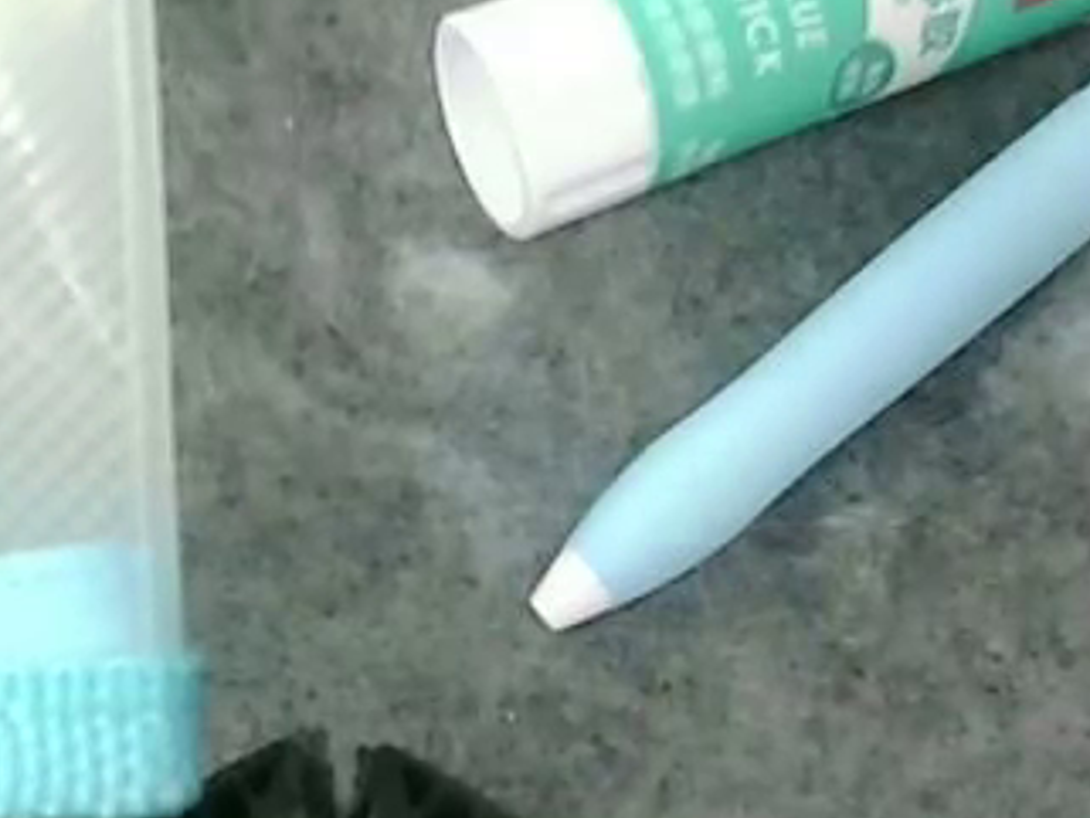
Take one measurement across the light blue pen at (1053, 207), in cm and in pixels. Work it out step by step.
Actual size ≈ 1.2 cm
Endpoints: (1005, 150), (1081, 241)
Apparent size = √((1081 - 1005)² + (241 - 150)²) = 119 px
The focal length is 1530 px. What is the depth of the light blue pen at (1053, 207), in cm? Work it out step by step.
Distance = focal length · actual size / apparent size = 1530 · 1.2 / 119 = 15.4 cm
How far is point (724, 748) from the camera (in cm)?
14.4
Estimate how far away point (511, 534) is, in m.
0.142
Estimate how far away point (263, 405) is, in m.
0.139
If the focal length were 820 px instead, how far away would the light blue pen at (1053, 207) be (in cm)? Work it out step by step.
Distance = focal length · actual size / apparent size = 820 · 1.2 / 119 = 8.3 cm
